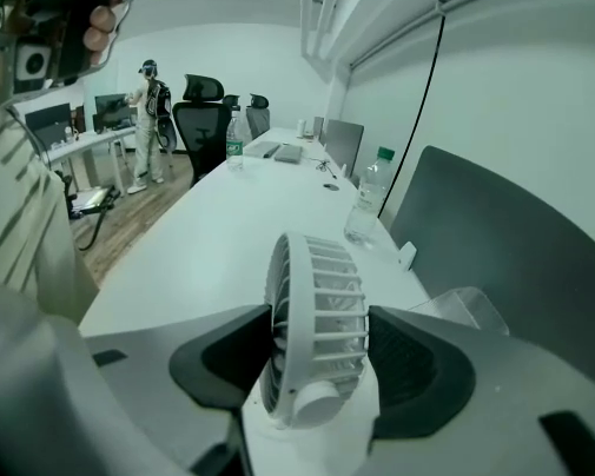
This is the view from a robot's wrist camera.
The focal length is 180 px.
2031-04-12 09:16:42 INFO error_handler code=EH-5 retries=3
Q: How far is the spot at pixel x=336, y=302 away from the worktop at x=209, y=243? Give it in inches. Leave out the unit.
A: 13.1
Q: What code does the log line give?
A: EH-5
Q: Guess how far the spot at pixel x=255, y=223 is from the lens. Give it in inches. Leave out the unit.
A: 16.8
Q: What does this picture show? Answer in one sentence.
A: A gripper is around a small white fan on a long white desk in an office, with plastic bottles and dark panels further along.
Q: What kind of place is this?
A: An office with long white desks
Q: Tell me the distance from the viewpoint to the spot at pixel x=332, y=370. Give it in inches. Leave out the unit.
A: 2.9
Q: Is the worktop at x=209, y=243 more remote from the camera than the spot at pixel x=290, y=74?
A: No.
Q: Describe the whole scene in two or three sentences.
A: A gripper with black-tipped jaws is at a white fan on a long white desk, which also holds clear plastic bottles and some dark screens or panels. Black office chairs stand along the far side of the desk. In the background, a person in light clothes and a cap stands near another desk on a wood-look floor.
